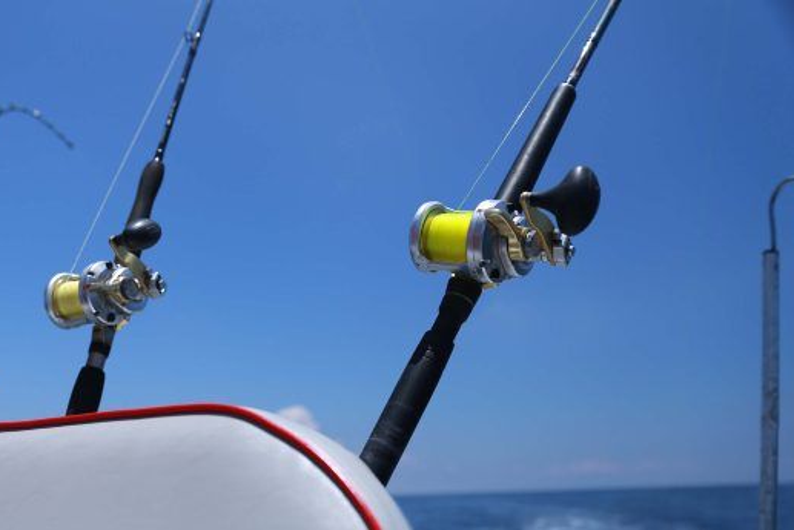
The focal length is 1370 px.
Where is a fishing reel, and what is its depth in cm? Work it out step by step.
Location: (506, 231)
Opposite edges: (410, 257), (598, 208)
Size in the image = √((598 − 410)² + (257 − 208)²) = 194 px
Actual size ≈ 18.1 cm
Distance = focal length × actual size / size in the image = 1370 × 18.1 / 194 = 127.8 cm
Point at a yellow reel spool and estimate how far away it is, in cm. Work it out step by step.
Location: (440, 237)
Opposite edges: (433, 269), (444, 206)
Size in the image = √((444 − 433)² + (269 − 206)²) = 64 px
Actual size ≈ 6.1 cm
Distance = focal length × actual size / size in the image = 1370 × 6.1 / 64 = 130.6 cm
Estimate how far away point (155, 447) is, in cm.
93.6
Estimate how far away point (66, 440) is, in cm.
97.1
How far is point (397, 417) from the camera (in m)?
1.214
